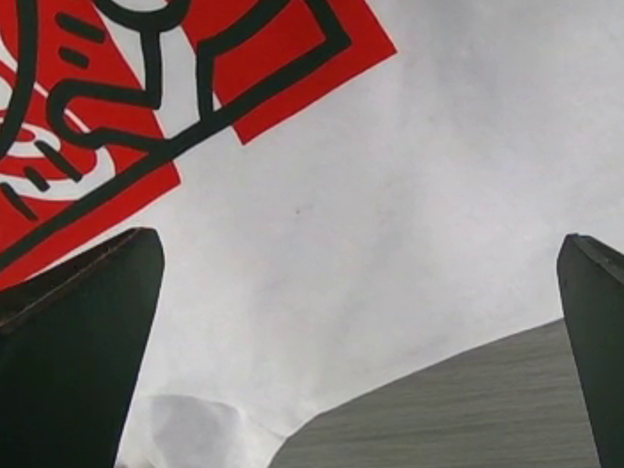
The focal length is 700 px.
1. How far off is the point at <477, 38> from whoever took this picture?
0.203 m
2. Say the depth of the point at <279, 185>.
0.258 m
3. The point at <201, 412> — depth?
0.352 m
4. Give the depth of the point at <268, 133> relative to the camera.
0.246 m
5. Is the point at <332, 34> nearer to the camera than the point at <454, 351>, or the other way round?
The point at <332, 34>
6. How far is the point at <433, 263> from me, looking through this camera?
0.260 m
7. distance from the point at <477, 38> to the point at <268, 133>?
0.082 m
